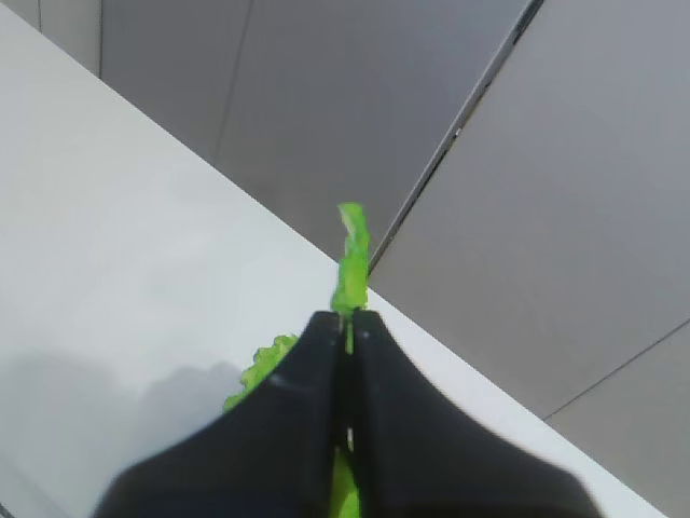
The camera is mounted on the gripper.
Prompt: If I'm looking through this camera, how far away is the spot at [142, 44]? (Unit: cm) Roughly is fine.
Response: 99 cm

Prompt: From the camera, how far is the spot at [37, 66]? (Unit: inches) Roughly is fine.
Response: 20 in

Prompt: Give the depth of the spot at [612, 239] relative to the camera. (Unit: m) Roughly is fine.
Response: 0.65 m

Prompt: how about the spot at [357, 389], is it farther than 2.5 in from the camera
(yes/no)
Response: yes

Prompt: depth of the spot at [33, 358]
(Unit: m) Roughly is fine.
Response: 0.34 m

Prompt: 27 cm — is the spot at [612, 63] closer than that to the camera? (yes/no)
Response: no

